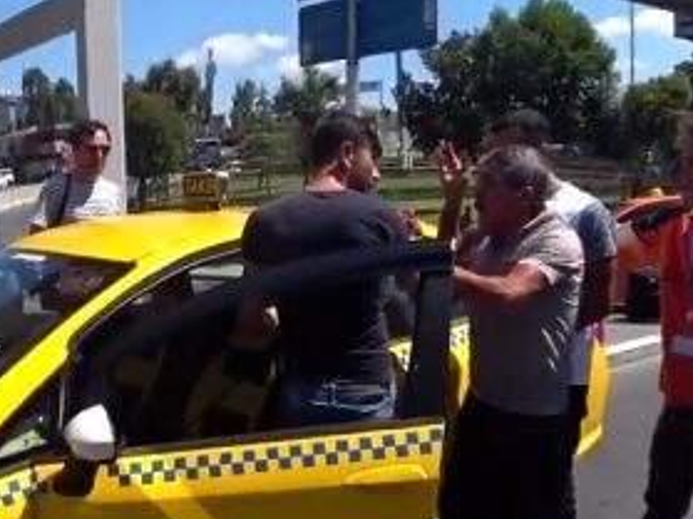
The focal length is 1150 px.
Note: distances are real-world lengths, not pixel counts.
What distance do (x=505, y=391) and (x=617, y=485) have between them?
111 inches

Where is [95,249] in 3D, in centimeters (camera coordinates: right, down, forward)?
(-78, -3, 365)

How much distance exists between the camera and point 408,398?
3.19 meters

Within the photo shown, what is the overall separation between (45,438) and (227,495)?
0.51 m

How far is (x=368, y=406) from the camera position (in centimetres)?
328

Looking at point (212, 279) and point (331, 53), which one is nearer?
point (212, 279)

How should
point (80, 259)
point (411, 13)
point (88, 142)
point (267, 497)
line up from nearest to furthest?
point (267, 497) → point (80, 259) → point (88, 142) → point (411, 13)

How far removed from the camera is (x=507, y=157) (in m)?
3.45

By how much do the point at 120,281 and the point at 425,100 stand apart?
46871 mm

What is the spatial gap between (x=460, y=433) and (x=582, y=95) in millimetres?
50105

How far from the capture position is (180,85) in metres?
69.3

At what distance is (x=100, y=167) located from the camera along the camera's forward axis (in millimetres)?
5947

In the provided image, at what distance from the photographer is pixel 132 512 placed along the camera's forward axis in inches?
117

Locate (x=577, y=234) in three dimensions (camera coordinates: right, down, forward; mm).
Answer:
(778, -83, 3834)

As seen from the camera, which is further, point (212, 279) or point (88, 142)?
point (88, 142)

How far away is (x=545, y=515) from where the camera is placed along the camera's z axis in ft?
11.6

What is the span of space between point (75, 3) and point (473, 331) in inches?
250

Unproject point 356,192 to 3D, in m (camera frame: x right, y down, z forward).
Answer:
(0.03, -0.20, 3.53)

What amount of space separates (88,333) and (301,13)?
269 inches

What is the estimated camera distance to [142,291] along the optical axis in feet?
11.1

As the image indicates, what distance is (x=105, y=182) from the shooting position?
5.99 m

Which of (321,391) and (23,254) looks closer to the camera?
(321,391)

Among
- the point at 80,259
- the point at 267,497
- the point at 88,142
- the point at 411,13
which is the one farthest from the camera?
the point at 411,13
